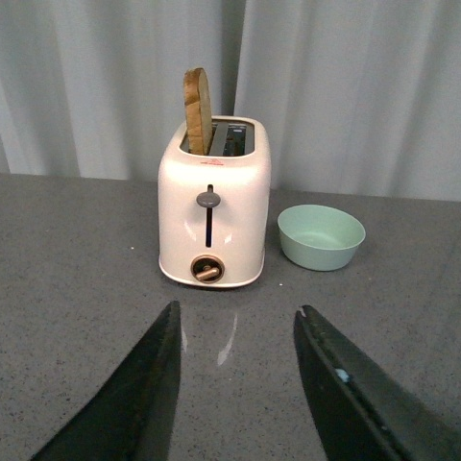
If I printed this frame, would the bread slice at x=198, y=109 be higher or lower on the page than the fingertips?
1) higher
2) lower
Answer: 1
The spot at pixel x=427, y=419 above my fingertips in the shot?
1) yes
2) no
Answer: 2
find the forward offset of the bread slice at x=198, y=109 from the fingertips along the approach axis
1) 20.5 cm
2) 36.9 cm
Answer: 2
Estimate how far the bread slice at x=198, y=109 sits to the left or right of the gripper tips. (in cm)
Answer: left 1.4 cm
